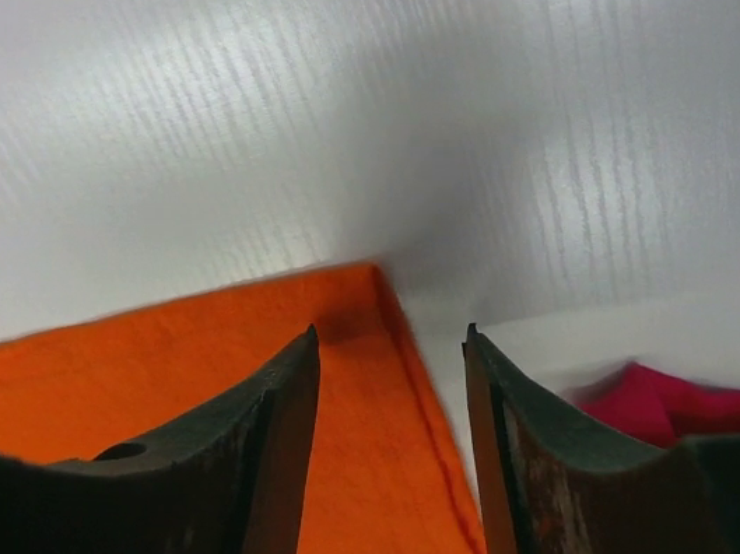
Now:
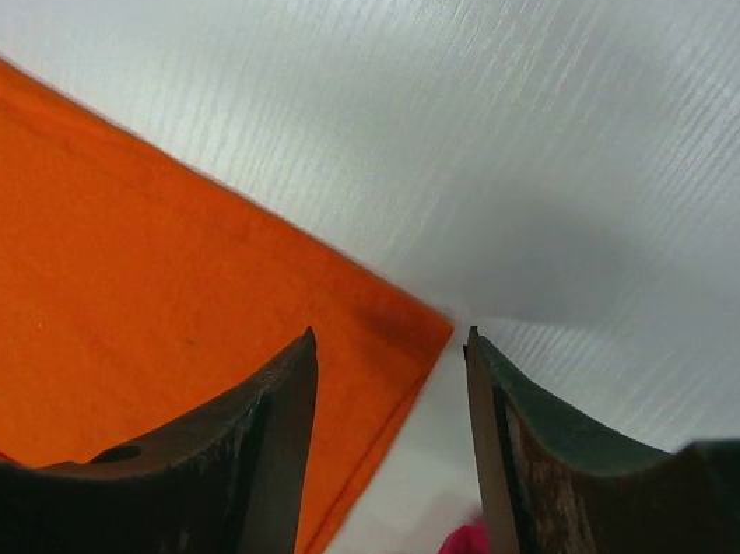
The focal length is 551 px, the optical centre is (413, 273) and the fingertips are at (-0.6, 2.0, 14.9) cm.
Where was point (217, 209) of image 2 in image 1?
[129, 333]
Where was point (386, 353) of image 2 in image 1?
[356, 344]
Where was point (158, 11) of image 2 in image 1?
out of view
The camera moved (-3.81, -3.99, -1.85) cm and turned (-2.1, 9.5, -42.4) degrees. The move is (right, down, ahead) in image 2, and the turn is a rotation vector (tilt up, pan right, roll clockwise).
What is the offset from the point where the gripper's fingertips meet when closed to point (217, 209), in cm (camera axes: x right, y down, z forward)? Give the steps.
In image 1: (129, 333)
Lens distortion: small
Without the rotation = (129, 333) rotated by (2.1, -9.5, 42.4) degrees = (55, 55)
Disparity in x = 55 - 217 = -162 px
Pixels from centre = 55 - 413 = -358 px
Depth = (focal length · move right - pixels from centre · move ahead) / disparity = (551 · (-3.81) - (-358) · (-1.85)) / (-162) = (-2099.31 - 662.3) / (-162) = -2761.61 / (-162) = 17.0 cm
Right of the camera = (x - centre x) · depth / focal length = (217 - 413) · 17.0 / 551 = -6.0 cm
Down from the camera = (y - centre y) · depth / focal length = (209 - 273) · 17.0 / 551 = -2.0 cm
From the fingertips = (right, down, depth) - fingertips = (-6.0, -2.0, 17.0) - (-0.6, 2.0, 14.9) = (-5.4, -4.0, 2.1) cm
Between the fingers? no
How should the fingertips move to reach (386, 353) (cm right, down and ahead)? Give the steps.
In image 1: (356, 344)
Lens distortion: small
Without the rotation = (356, 344) rotated by (2.1, -9.5, 42.4) degrees = (242, 236)
Disparity in x = 242 - 386 = -144 px
Pixels from centre = 242 - 413 = -171 px
Depth = (focal length · move right - pixels from centre · move ahead) / disparity = (551 · (-3.81) - (-171) · (-1.85)) / (-144) = (-2099.31 - 316.35) / (-144) = -2415.66 / (-144) = 16.8 cm
Right of the camera = (x - centre x) · depth / focal length = (386 - 413) · 16.8 / 551 = -0.8 cm
Down from the camera = (y - centre y) · depth / focal length = (353 - 273) · 16.8 / 551 = 2.4 cm
From the fingertips = (right, down, depth) - fingertips = (-0.8, 2.4, 16.8) - (-0.6, 2.0, 14.9) = (-0.2, 0.4, 1.9) cm
Between the fingers? maybe
